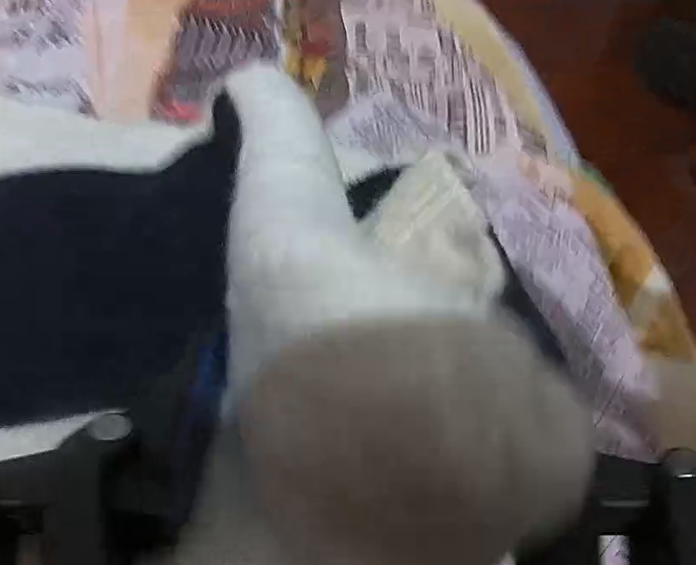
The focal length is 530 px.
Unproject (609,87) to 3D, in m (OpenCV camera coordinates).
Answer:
(0.713, -0.495, 1.211)

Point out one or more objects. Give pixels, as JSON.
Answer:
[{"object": "knitted garment", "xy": [38, 298]}]

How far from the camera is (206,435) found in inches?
3.54

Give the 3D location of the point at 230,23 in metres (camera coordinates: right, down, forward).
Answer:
(-0.070, -0.152, 0.278)

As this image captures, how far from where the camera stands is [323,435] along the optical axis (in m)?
0.077

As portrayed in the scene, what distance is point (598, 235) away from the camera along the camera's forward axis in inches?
9.52

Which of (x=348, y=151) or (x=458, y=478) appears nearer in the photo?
(x=458, y=478)

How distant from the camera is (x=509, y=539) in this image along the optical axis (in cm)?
6.9

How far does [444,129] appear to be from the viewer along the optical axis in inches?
9.96

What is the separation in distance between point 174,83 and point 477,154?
0.153 meters

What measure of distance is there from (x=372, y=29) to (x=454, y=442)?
0.295 metres

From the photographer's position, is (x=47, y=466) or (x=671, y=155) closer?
(x=47, y=466)

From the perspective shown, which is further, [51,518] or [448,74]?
[448,74]

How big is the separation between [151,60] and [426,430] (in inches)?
9.32

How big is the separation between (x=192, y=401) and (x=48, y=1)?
297 millimetres

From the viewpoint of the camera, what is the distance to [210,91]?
23.4 cm

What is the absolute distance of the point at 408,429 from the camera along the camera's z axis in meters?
0.074

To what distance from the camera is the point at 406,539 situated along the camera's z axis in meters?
0.071
